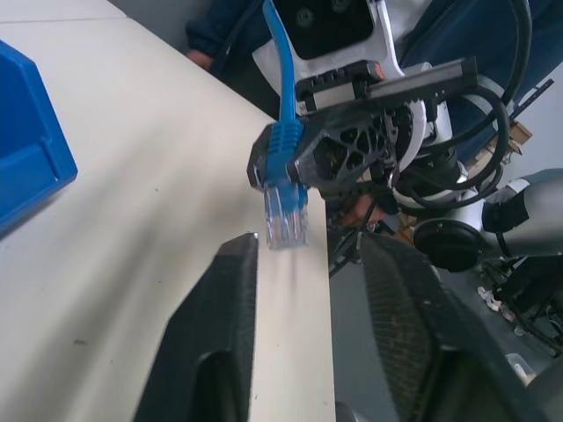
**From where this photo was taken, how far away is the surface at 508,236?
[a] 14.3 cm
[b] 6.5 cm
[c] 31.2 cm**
[c] 31.2 cm

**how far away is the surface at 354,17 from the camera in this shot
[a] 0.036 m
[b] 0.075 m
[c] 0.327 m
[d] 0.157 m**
[d] 0.157 m

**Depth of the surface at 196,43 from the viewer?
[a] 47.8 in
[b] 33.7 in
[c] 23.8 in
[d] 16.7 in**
[b] 33.7 in

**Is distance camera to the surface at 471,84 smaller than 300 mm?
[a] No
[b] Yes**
[b] Yes

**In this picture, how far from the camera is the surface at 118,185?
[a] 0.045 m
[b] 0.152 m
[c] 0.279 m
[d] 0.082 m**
[c] 0.279 m

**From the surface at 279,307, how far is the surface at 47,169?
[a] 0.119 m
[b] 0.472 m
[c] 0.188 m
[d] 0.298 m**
[c] 0.188 m

